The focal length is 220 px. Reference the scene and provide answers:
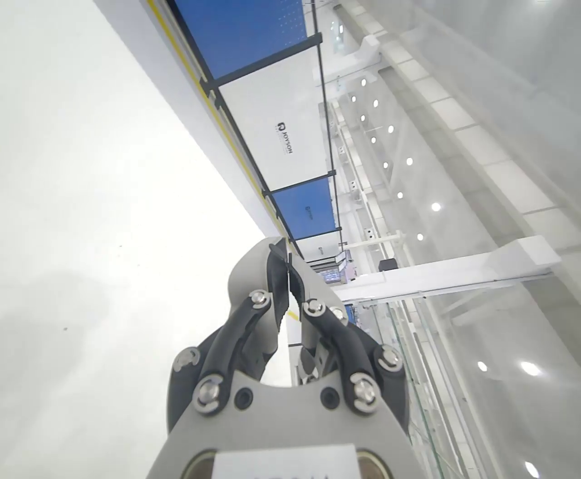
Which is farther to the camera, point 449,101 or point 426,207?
point 426,207

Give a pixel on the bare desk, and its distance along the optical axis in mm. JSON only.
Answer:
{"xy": [90, 159], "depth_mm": 213}

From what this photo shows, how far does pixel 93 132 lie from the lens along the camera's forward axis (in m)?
0.222

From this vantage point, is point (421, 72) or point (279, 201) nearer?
point (279, 201)

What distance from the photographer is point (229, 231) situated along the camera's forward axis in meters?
0.483

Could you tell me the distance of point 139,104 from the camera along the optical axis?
0.294 m

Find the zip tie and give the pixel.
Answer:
(289, 259)

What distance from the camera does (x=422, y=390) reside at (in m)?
4.893

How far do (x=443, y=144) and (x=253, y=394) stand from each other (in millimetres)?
5854

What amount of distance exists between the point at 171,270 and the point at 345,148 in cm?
782.8

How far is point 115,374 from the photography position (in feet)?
0.643

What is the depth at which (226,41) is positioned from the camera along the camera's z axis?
1.460 meters

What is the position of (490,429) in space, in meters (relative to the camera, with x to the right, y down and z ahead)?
(4.001, 3.492, 3.824)

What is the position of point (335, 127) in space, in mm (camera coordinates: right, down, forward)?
(1656, -4400, 7159)

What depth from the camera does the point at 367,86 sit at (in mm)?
6372

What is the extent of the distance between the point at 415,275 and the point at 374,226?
7.990ft

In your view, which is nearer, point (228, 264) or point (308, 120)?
point (228, 264)

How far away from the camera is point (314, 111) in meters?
1.862

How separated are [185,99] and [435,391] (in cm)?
683.0

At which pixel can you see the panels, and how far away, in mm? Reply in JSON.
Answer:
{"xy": [282, 133], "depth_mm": 2013}
